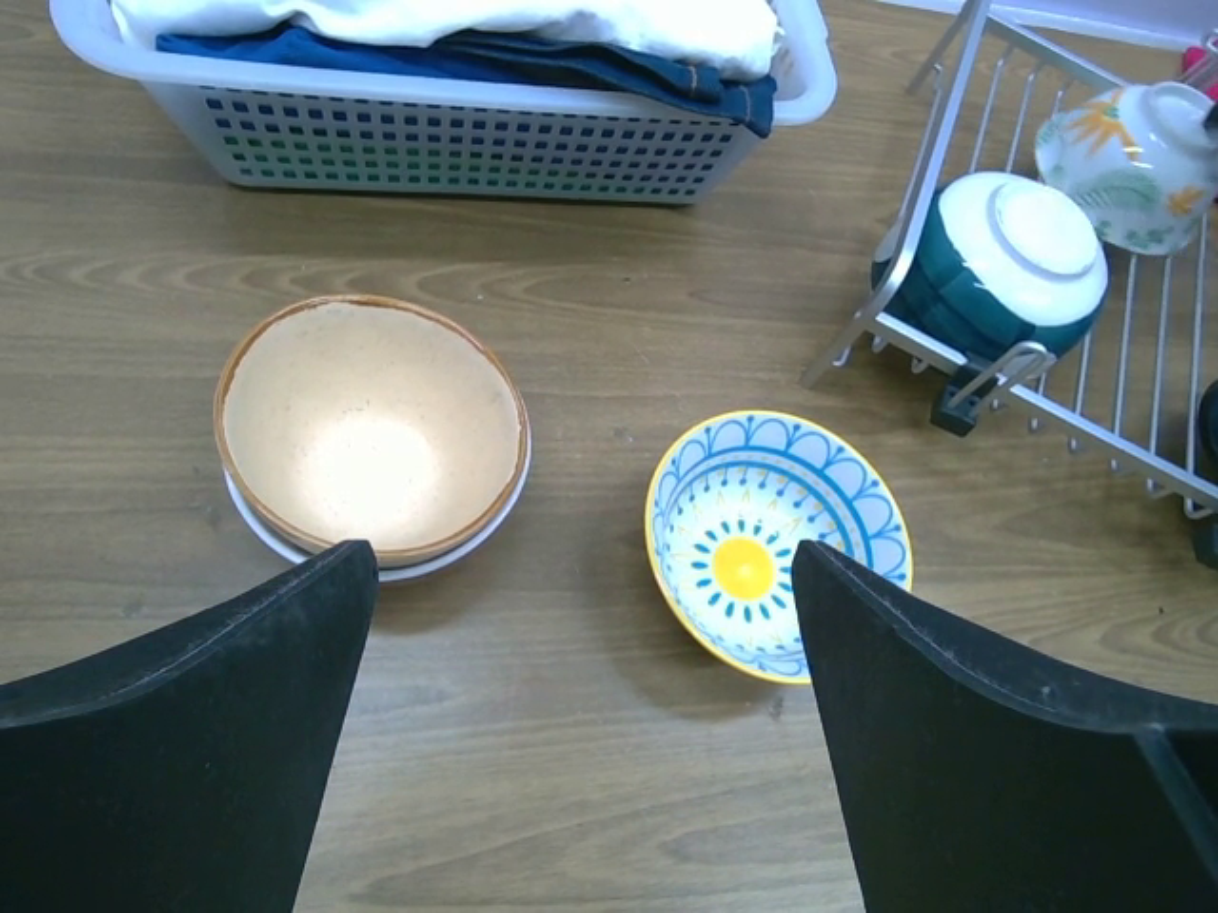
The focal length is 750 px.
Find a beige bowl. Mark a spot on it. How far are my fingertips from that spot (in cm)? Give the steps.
Where the fingertips would meet: at (582, 560), depth: about 14.9 cm
Beige bowl: at (370, 423), depth: about 32.7 cm
Forward = object depth - fingertip depth = 32.7 - 14.9 = 17.8 cm
Right of the fingertips: about -10.1 cm
Down from the fingertips: about -3.7 cm
Distance = sqrt(forward^2 + right^2 + down^2) = sqrt(17.8^2 + (-10.1)^2 + (-3.7)^2) = 20.8 cm
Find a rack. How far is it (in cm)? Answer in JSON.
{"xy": [1123, 398], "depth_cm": 46.9}
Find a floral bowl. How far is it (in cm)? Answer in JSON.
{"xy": [754, 484], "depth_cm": 36.6}
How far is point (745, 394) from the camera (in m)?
0.411
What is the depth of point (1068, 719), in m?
0.062
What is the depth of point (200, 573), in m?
0.315
